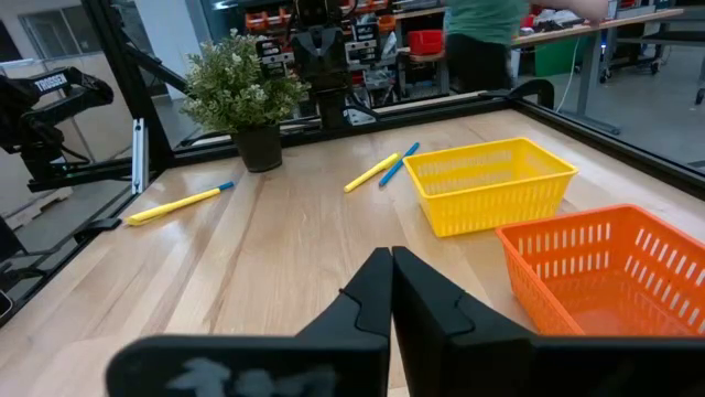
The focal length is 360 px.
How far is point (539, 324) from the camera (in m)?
0.25
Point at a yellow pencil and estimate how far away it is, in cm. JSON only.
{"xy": [390, 160], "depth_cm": 56.5}
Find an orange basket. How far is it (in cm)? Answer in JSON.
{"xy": [606, 268], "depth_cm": 28.6}
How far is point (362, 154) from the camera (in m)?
0.62
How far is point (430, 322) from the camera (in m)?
0.06
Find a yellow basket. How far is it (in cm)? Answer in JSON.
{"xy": [488, 188], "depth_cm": 33.3}
